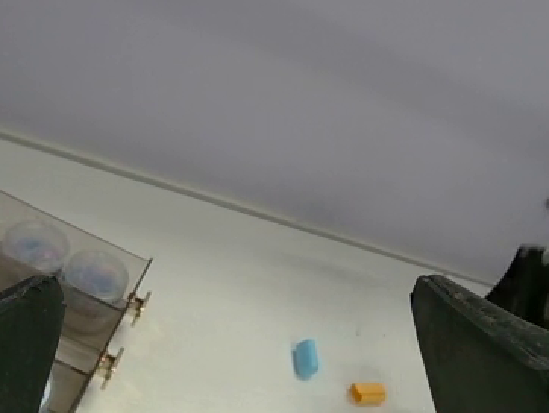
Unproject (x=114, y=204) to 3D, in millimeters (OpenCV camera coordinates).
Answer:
(-198, -3, 730)

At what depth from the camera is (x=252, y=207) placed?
2.956 feet

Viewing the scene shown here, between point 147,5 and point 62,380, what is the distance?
0.458 m

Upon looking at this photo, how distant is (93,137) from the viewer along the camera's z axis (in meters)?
0.795

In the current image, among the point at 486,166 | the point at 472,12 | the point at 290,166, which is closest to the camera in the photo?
the point at 472,12

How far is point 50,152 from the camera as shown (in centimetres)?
76.5

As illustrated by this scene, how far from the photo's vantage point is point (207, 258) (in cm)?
72.9

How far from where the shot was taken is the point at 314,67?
30.97 inches

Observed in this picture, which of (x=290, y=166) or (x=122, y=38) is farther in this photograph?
(x=290, y=166)

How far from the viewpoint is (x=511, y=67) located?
2.725 feet

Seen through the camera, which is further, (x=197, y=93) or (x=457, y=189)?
(x=457, y=189)

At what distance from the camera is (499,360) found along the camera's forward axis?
0.325 feet

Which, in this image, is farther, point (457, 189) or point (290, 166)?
point (457, 189)

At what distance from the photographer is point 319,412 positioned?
0.614m

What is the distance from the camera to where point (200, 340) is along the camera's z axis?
2.023 feet

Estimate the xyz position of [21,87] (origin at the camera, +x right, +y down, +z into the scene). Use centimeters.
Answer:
(-31.8, -15.0, 73.9)

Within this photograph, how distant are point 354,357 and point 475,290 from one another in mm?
388

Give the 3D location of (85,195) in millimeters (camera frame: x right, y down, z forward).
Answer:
(-230, -14, 717)

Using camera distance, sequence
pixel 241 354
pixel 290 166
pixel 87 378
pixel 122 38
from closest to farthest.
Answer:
pixel 87 378, pixel 241 354, pixel 122 38, pixel 290 166

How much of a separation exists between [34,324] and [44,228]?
45.9 cm

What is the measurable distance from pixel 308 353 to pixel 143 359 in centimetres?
19.0

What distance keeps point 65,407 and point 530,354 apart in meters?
0.414

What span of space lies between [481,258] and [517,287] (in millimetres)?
517
